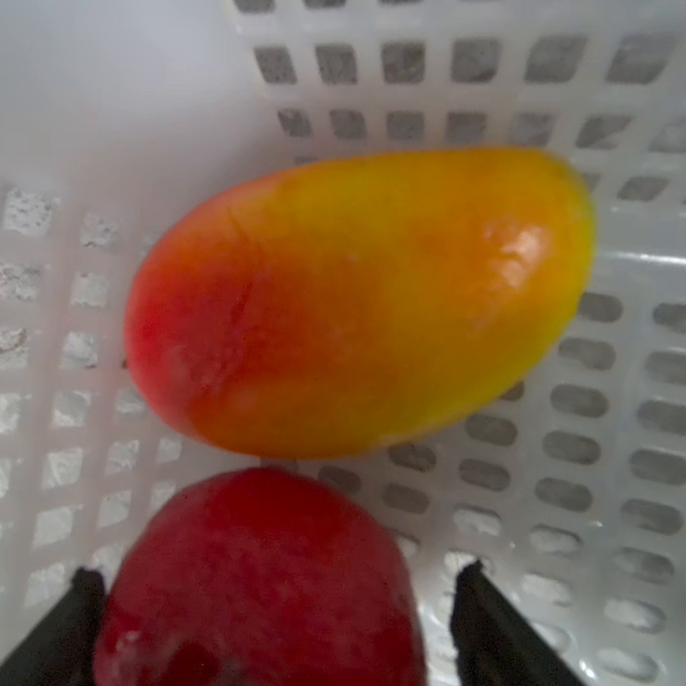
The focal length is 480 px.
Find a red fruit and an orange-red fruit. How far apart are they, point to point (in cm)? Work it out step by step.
Red fruit: at (259, 661), depth: about 6.5 cm
Orange-red fruit: at (345, 303), depth: about 7.0 cm
Offset across the image: about 4.7 cm
Depth offset = 7.0 - 6.5 = 0.5 cm
Distance = sqrt(offset across the image^2 + depth offset^2) = sqrt(4.7^2 + 0.5^2) = 4.7 cm
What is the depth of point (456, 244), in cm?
6.9
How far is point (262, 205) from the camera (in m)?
0.076
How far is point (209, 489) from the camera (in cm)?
8.4
